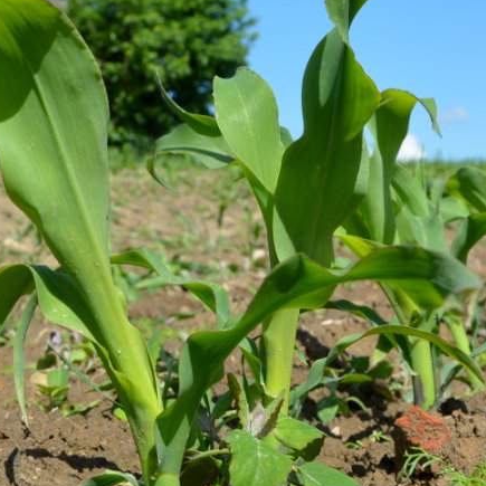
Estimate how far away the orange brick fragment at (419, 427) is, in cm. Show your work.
Edges: (395, 418), (450, 441)
True size: about 11.4 cm
Apparent size = sqrt((450 - 395)^2 + (441 - 418)^2) = 60 px
Focal length: about 970 px
Distance from the camera = focal length * true size / apparent size = 970 * 11.4 / 60 = 184.3 cm
